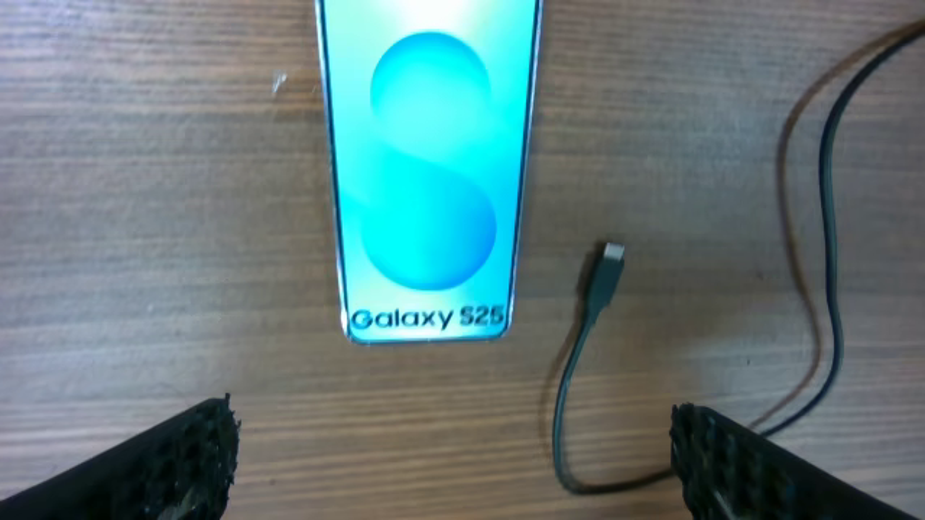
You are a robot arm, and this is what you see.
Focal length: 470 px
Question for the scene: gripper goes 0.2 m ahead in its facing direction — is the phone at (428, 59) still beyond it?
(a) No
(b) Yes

a

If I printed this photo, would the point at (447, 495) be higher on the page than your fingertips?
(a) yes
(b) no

b

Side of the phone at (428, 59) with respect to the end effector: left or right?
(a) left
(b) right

a

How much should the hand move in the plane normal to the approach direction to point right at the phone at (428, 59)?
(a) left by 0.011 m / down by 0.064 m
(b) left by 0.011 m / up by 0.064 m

b

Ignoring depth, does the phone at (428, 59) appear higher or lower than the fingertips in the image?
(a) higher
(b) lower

a

